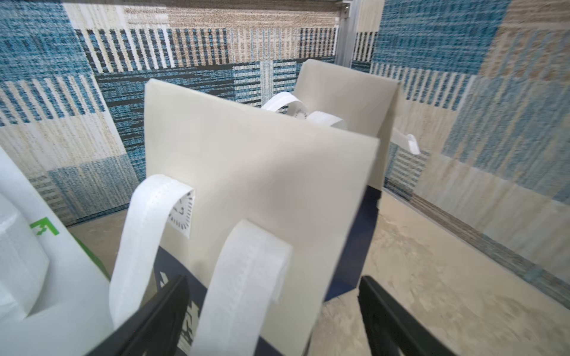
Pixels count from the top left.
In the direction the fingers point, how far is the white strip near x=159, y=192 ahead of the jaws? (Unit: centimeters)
3.2 centimeters.
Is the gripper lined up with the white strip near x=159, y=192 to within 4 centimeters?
No.
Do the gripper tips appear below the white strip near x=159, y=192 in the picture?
Yes.
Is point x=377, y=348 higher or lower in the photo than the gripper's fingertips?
Lower.
